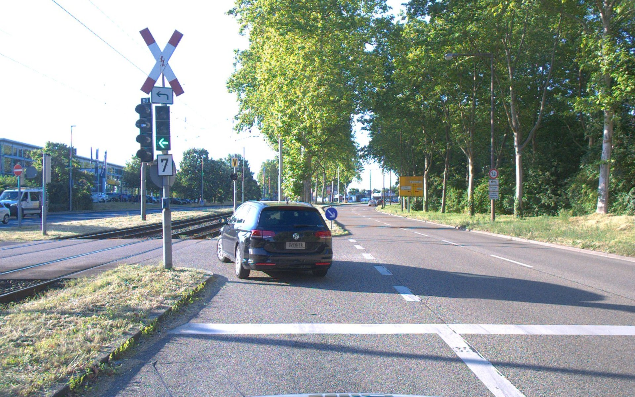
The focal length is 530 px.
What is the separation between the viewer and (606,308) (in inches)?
313

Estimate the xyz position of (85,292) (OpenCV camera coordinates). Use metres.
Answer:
(-3.56, 1.39, 8.02)

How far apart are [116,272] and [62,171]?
62556 mm

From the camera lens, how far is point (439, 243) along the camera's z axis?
20.0m

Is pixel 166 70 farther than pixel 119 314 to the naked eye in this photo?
Yes

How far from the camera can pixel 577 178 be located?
1544 inches

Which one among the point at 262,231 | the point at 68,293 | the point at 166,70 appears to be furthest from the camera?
the point at 166,70

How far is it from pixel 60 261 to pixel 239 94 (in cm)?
4453

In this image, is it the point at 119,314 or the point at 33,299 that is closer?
the point at 119,314

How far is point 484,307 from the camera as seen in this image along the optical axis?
25.5ft

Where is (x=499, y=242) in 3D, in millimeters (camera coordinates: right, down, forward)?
(7132, 1811, 21551)

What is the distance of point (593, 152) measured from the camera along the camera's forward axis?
1239 inches

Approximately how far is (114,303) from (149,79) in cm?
465

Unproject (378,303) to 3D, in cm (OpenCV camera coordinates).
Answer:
(84, 156, 804)

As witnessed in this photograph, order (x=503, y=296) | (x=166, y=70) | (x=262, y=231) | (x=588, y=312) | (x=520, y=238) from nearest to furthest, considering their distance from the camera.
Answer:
(x=588, y=312) < (x=503, y=296) < (x=262, y=231) < (x=166, y=70) < (x=520, y=238)

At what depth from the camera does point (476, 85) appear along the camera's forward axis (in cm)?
4755

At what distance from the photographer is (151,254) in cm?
1476

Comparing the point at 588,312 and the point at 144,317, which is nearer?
the point at 144,317

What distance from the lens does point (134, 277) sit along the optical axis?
9.16 m

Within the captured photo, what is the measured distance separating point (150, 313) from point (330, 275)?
13.9 ft

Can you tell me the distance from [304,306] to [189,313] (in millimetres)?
1645

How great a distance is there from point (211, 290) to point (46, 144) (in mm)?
67115

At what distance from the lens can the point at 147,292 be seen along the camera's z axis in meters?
7.74
